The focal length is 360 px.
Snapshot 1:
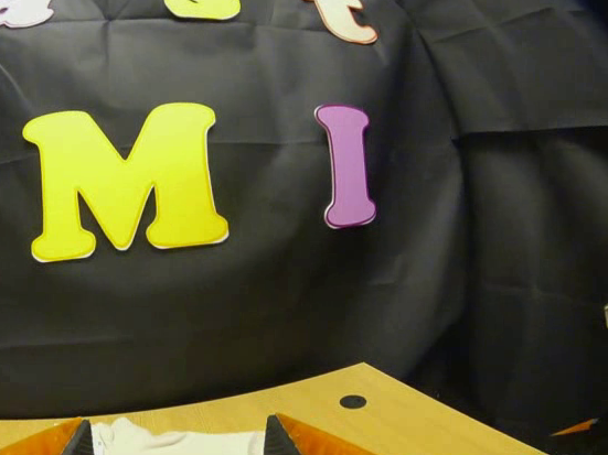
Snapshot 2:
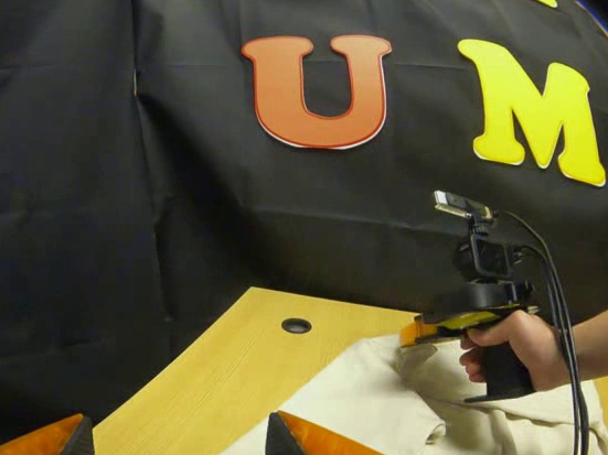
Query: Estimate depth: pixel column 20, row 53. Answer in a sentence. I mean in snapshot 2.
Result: I'd estimate 457 mm.
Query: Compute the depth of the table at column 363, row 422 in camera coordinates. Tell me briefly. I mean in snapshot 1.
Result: About 529 mm.
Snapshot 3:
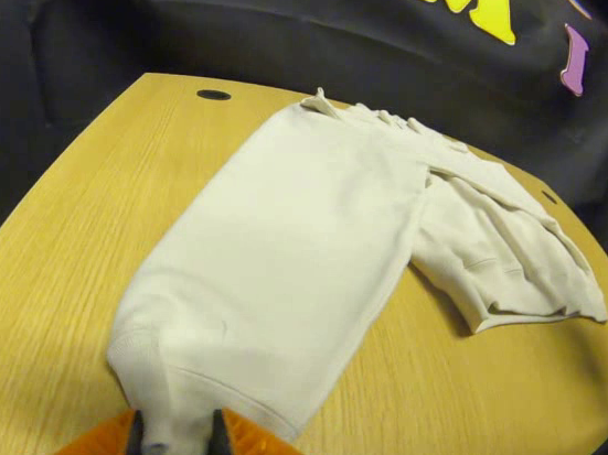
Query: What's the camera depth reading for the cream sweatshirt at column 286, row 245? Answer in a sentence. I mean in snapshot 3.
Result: The cream sweatshirt at column 286, row 245 sits about 231 mm away.
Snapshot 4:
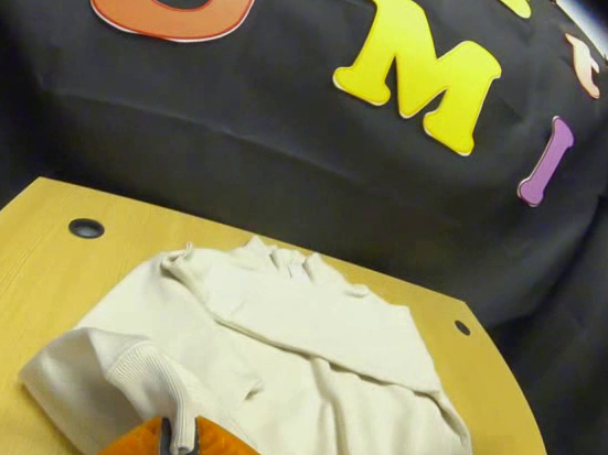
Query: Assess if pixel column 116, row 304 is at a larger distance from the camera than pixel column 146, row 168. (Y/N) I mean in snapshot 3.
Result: N
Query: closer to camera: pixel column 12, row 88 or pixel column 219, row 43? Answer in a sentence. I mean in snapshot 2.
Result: Pretty sure it's pixel column 12, row 88.
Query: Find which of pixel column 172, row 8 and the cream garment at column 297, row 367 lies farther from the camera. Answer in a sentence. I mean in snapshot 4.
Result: Pixel column 172, row 8 is deeper.
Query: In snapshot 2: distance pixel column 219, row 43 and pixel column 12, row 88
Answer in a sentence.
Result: I get 459 mm.
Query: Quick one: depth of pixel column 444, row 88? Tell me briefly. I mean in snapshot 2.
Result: 635 mm.
